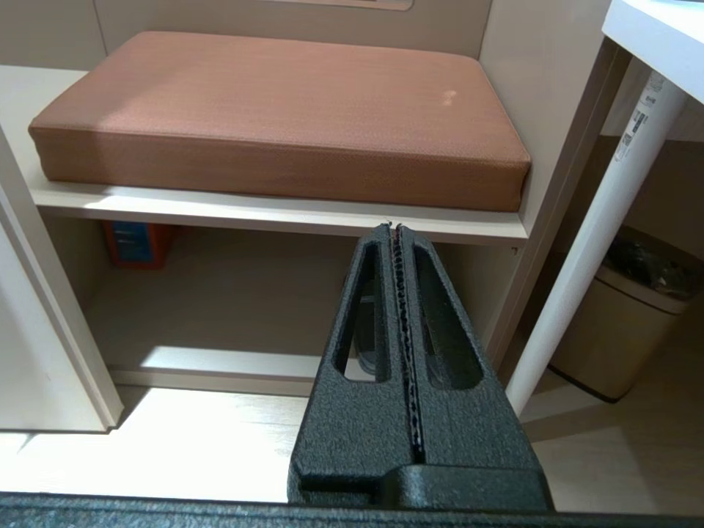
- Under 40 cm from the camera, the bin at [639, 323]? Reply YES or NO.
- NO
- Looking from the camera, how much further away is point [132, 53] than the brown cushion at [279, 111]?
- 13.5 cm
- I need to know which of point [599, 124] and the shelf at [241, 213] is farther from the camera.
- the shelf at [241, 213]
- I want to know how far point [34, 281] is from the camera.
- 60.0 cm
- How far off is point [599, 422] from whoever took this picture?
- 91.5 cm
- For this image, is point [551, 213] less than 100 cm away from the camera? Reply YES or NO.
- YES
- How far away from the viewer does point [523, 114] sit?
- 69.2 cm
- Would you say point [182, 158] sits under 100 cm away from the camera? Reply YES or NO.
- YES
